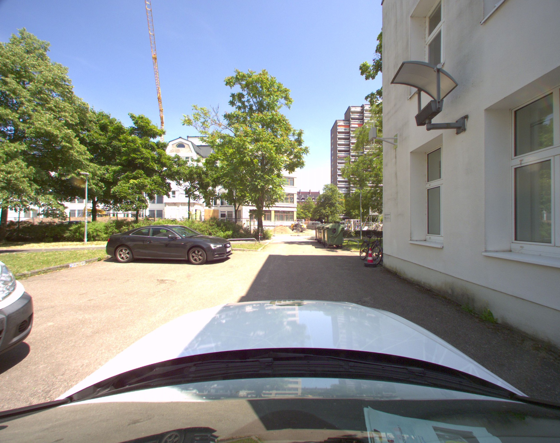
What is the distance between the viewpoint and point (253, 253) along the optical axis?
32.7 ft

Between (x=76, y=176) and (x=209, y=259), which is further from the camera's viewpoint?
(x=76, y=176)

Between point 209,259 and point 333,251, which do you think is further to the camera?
point 333,251

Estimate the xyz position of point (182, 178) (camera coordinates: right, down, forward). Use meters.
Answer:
(-7.86, -3.23, 16.29)

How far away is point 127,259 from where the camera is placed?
754 cm

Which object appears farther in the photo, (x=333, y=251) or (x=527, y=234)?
(x=333, y=251)

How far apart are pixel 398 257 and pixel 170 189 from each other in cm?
1785

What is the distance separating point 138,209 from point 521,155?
61.6ft

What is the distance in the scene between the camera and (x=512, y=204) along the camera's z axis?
3347 millimetres

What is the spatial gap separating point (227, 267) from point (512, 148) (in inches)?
280

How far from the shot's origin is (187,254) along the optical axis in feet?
24.5

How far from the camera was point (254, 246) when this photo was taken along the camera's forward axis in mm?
12442

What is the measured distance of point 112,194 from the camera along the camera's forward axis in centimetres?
1717

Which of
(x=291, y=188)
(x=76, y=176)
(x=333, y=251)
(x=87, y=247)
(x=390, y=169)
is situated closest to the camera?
(x=390, y=169)

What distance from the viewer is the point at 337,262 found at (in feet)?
25.1

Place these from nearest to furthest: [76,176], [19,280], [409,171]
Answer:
[19,280], [409,171], [76,176]

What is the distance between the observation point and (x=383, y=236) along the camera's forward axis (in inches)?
270

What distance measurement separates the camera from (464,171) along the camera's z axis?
12.1ft

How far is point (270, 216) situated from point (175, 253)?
1597 inches

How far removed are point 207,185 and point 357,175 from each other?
13.2 m

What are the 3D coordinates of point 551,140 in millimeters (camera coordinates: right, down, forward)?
(3551, -1037, 2780)

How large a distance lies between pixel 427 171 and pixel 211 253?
6.93 meters

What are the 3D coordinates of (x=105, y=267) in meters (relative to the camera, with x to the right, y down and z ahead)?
(-5.80, 1.53, 6.81)
